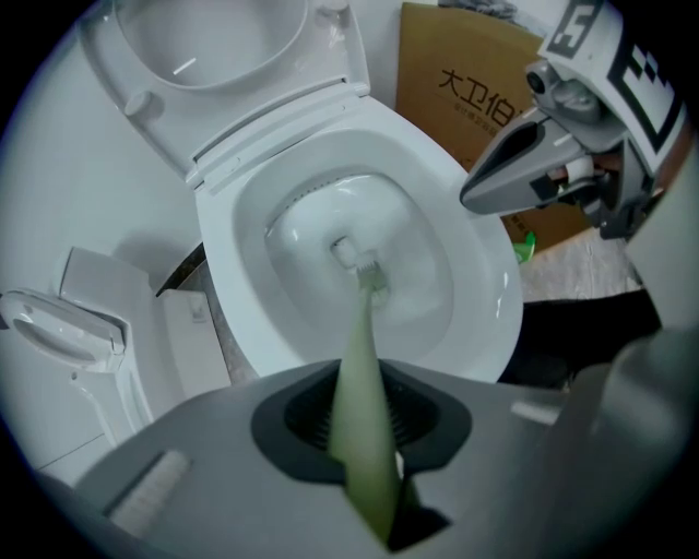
By my estimate, pixel x=439, y=223 is 20.9 centimeters from the camera.
By my estimate, pixel x=257, y=169 is 20.4 centimeters from the camera.
By my estimate, pixel x=286, y=336 is 15.3 centimeters from the camera.
